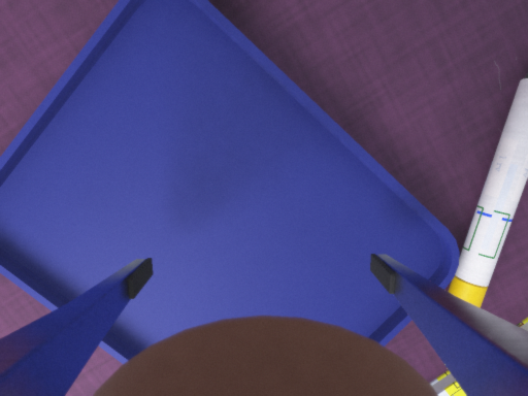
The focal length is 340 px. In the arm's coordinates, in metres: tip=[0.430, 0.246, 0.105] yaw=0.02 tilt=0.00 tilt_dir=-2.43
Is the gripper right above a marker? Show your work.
Marker: pixel (495, 204)
Going straight down, the gripper lands at: (261, 247)
Offset right in the picture ≈ 0.110 m
Offset up in the picture ≈ 0.023 m
Picture right, in the arm's axes = (cos(yaw), sin(yaw)) = (cos(0.02), sin(0.02)) = (1.000, 0.020)
Picture up, in the arm's axes = (-sin(yaw), cos(yaw)) = (-0.020, 1.000)
Move = offset right × picture right + offset up × picture up = 0.110 × (1.000, 0.020) + 0.023 × (-0.020, 1.000) = (0.110, 0.025) m
Target = tip + move = (0.430, 0.246) + (0.110, 0.025) = (0.540, 0.271) m
Length of the move = √(0.110² + 0.025²) = 0.113 m
Lined up (within 0.02 m)? 0.113 ≥ 0.02, so no
